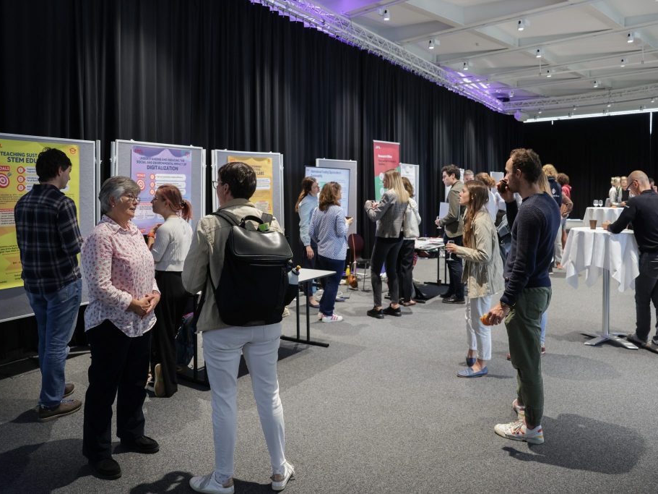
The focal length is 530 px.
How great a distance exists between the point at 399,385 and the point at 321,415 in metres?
0.72

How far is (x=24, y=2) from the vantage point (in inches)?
160

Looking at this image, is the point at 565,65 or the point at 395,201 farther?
the point at 565,65

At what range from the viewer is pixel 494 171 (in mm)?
14118

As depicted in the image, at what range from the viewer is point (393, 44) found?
848 cm

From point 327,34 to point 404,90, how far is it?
8.57 feet

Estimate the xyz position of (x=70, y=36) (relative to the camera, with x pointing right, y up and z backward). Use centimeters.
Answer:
(-213, 173, -438)

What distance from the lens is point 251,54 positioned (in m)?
6.28

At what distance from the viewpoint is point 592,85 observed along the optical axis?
12.6 meters

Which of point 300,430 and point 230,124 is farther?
point 230,124

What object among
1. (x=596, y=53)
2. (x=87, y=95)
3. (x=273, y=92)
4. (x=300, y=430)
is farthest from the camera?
(x=596, y=53)

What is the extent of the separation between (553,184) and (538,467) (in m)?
2.99

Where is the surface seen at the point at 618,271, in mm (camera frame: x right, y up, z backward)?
(2348, -199, -4236)

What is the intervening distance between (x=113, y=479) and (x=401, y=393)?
5.82 feet

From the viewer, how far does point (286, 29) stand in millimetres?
6771

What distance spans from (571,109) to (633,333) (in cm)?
1106

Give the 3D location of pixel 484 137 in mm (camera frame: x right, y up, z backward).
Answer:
(4020, 2841, -13578)

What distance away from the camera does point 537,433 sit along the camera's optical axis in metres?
2.64

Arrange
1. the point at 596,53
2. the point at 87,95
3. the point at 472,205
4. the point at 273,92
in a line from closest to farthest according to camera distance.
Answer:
the point at 472,205 → the point at 87,95 → the point at 273,92 → the point at 596,53

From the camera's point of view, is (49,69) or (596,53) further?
(596,53)

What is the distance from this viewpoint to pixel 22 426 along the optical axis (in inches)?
115

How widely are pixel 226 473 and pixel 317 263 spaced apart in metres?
3.19

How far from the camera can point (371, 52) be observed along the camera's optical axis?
8560 millimetres
